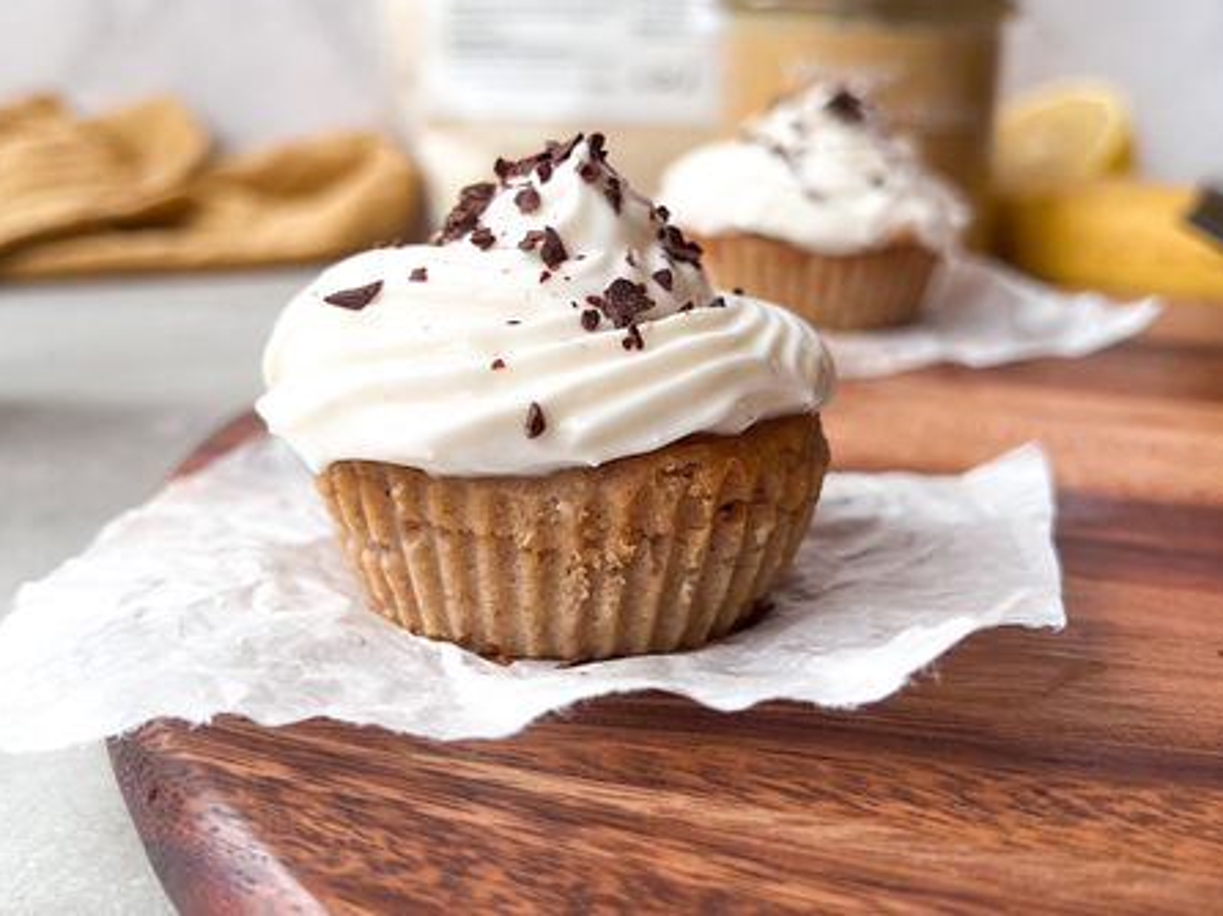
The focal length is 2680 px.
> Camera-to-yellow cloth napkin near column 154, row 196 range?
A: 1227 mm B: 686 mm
B
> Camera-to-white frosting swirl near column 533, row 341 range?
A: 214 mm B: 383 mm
B
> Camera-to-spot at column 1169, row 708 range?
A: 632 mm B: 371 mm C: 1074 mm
B
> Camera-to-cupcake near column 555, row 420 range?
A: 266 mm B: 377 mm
B
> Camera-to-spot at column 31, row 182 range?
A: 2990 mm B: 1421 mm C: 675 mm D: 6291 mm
C
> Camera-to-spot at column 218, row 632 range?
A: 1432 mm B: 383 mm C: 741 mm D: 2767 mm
B
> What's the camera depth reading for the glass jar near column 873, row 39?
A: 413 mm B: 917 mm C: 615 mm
C
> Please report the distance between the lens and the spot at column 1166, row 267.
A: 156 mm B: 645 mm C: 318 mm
B
